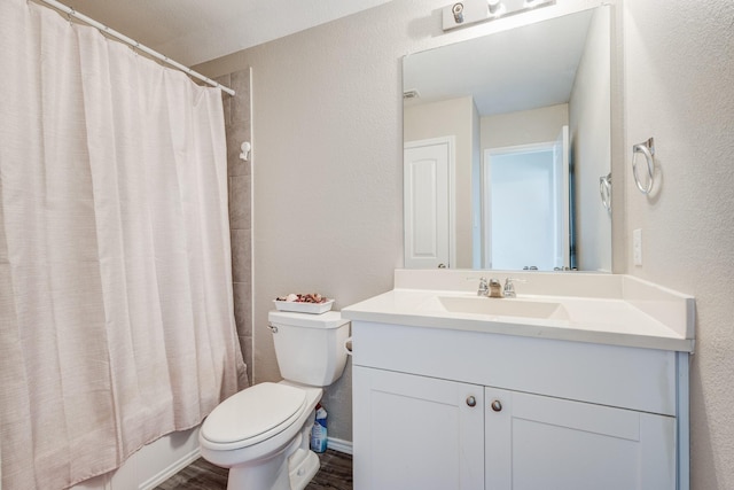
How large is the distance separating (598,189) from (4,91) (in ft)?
7.18

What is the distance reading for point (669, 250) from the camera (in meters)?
0.90

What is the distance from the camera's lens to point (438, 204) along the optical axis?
162cm

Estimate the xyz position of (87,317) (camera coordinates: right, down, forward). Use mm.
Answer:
(-1089, 282, 1306)

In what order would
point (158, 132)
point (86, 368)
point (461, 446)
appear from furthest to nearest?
1. point (158, 132)
2. point (86, 368)
3. point (461, 446)

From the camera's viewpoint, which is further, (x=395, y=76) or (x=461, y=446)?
(x=395, y=76)

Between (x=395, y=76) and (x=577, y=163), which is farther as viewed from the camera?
(x=395, y=76)

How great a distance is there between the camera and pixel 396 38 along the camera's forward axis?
1.66 metres

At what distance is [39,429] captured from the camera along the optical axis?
3.81 feet

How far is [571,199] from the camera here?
1.42 meters

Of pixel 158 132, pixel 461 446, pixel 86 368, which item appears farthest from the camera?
pixel 158 132

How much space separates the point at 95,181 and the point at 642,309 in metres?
2.02

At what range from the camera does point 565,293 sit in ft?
4.53

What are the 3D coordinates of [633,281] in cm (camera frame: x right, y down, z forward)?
(92, 13, 116)

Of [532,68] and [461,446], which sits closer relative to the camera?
[461,446]

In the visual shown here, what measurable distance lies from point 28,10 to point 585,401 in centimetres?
219

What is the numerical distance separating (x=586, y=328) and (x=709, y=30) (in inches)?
27.1

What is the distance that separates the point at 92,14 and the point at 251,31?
0.84 meters

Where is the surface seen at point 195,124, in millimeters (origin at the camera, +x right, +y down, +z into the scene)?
(-949, -666, 1854)

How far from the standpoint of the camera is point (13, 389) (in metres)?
1.09

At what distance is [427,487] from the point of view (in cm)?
106

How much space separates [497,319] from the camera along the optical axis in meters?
0.97

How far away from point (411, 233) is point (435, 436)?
0.90 meters
